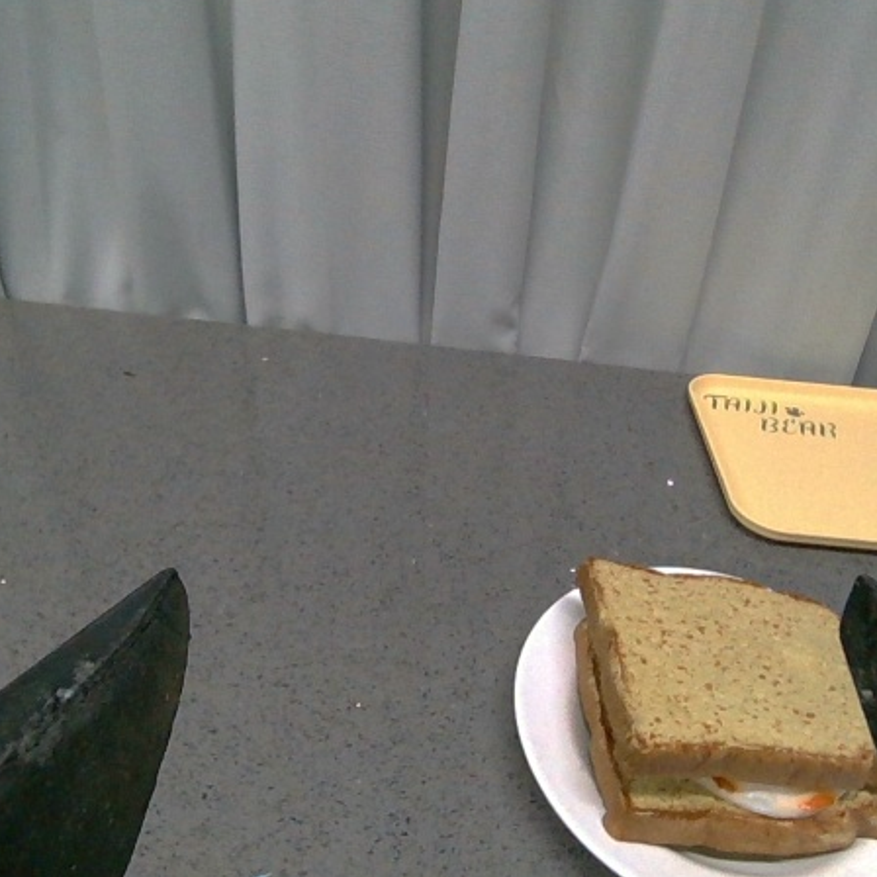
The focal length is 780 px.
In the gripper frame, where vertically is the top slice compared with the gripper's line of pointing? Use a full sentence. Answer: The up/down move of the end effector in its own frame that lines it up with the top slice is 18.2 centimeters down.
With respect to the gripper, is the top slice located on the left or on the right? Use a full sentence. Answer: Horizontally, the top slice is offset from the gripper to the right.
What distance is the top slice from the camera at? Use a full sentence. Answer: In this image, the depth of the top slice is roughly 33.7 centimeters.
